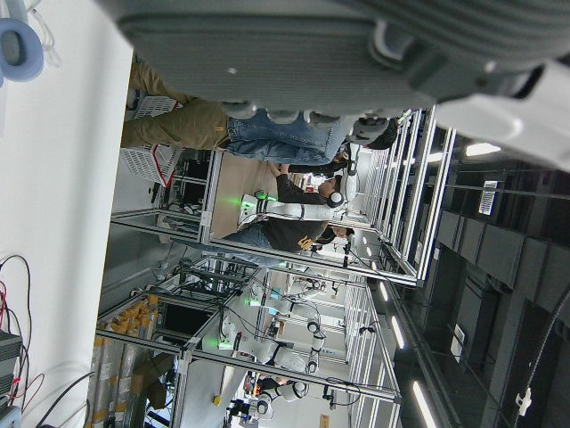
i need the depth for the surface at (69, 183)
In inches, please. 37.3 inches
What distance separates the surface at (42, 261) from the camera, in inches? 36.5 inches
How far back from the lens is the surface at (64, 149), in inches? 36.4 inches
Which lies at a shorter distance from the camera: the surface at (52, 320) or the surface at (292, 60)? the surface at (292, 60)
